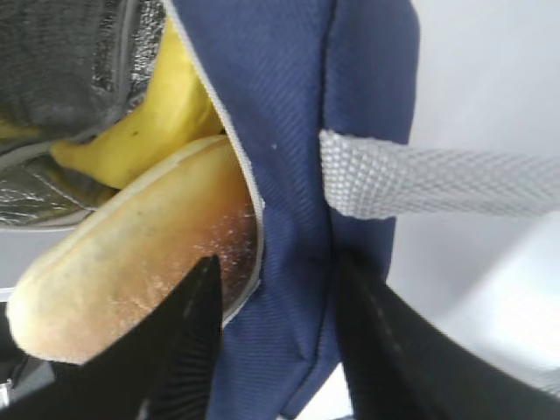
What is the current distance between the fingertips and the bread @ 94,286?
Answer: 73 mm.
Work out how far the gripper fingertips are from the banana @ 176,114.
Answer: 99 mm.
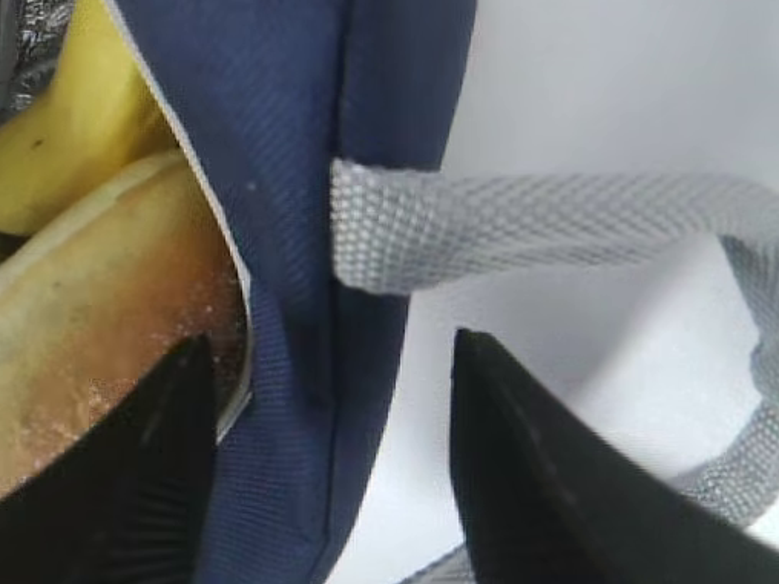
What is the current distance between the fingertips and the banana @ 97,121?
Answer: 114 mm.
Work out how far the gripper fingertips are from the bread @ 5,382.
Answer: 83 mm.
